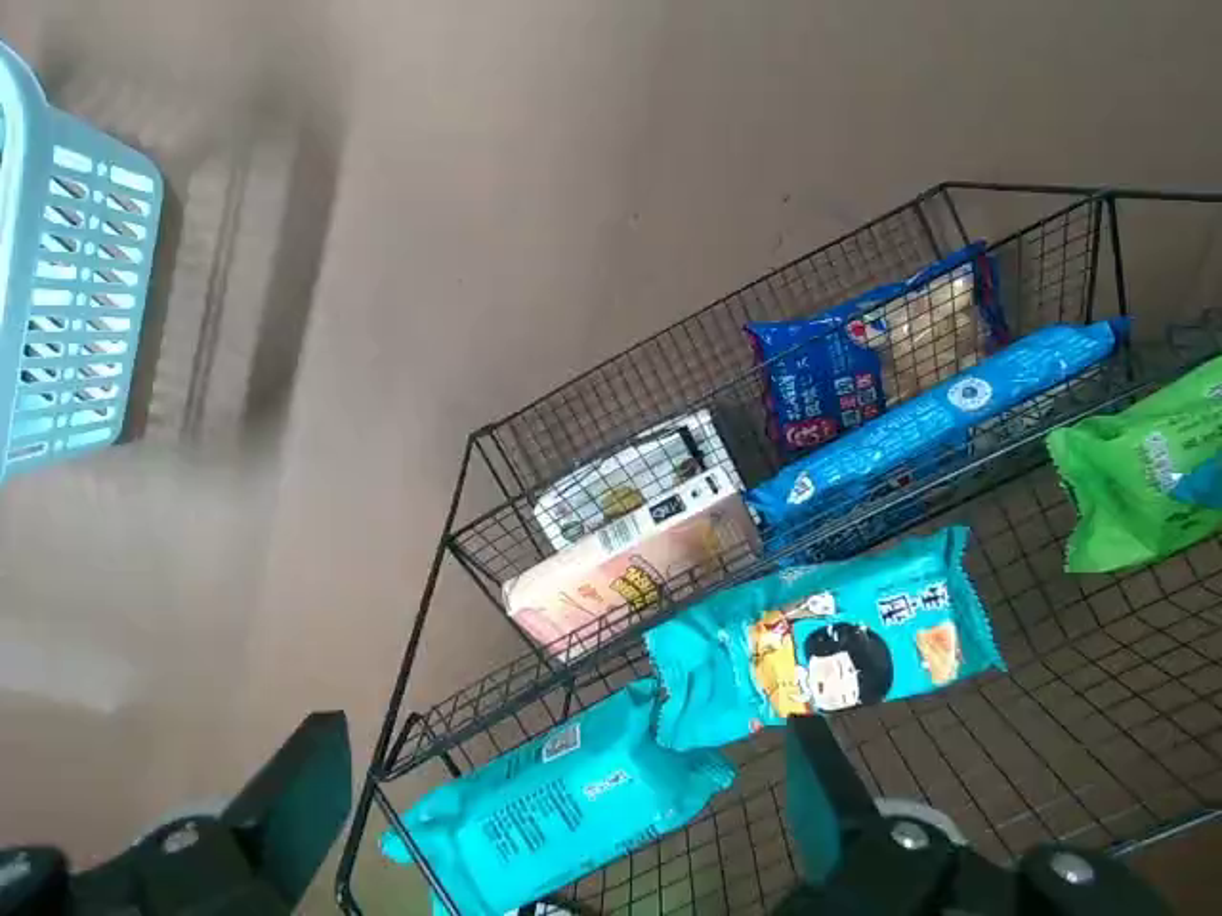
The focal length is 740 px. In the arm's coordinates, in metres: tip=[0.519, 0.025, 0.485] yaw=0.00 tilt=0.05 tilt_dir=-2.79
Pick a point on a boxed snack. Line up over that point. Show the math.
Boxed snack: pixel (697, 529)
Where the gripper would land: (631, 458)
Error right in the picture ≈ 0.043 m
Error up in the picture ≈ -0.024 m
Picture right, in the arm's axes = (cos(yaw), sin(yaw)) = (cos(0.00), sin(0.00)) = (1.000, 0.000)
Picture up, in the arm's axes = (-sin(yaw), cos(yaw)) = (0.000, 1.000)
Move = error right · picture right + error up · picture up = 0.043 · (1.000, 0.000) + (-0.024) · (0.000, 1.000) = (0.043, -0.024) m
Goal = tip + move = (0.519, 0.025) + (0.043, -0.024) = (0.562, 0.001) m
Distance to move = √(0.043² + (-0.024)²) = 0.049 m
Lined up before moving (within 0.02 m)? 0.049 ≥ 0.02, so no
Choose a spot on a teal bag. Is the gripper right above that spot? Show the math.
Teal bag: pixel (592, 791)
Where the gripper would land: (631, 458)
Error right in the picture ≈ -0.005 m
Error up in the picture ≈ -0.075 m
Picture right, in the arm's axes = (cos(yaw), sin(yaw)) = (cos(0.00), sin(0.00)) = (1.000, 0.000)
Picture up, in the arm's axes = (-sin(yaw), cos(yaw)) = (0.000, 1.000)
Move = error right · picture right + error up · picture up = -0.005 · (1.000, 0.000) + (-0.075) · (0.000, 1.000) = (-0.005, -0.075) m
Goal = tip + move = (0.519, 0.025) + (-0.005, -0.075) = (0.514, -0.050) m
Distance to move = √((-0.005)² + (-0.075)²) = 0.075 m
Lined up (within 0.02 m)? 0.075 ≥ 0.02, so no
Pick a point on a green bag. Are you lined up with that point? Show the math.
Green bag: pixel (1121, 462)
Where the gripper would land: (631, 458)
Error right in the picture ≈ 0.166 m
Error up in the picture ≈ 0.042 m
Picture right, in the arm's axes = (cos(yaw), sin(yaw)) = (cos(0.00), sin(0.00)) = (1.000, 0.000)
Picture up, in the arm's axes = (-sin(yaw), cos(yaw)) = (0.000, 1.000)
Move = error right · picture right + error up · picture up = 0.166 · (1.000, 0.000) + 0.042 · (0.000, 1.000) = (0.166, 0.042) m
Goal = tip + move = (0.519, 0.025) + (0.166, 0.042) = (0.685, 0.067) m
Distance to move = √(0.166² + 0.042²) = 0.171 m
Lined up (within 0.02 m)? 0.171 ≥ 0.02, so no
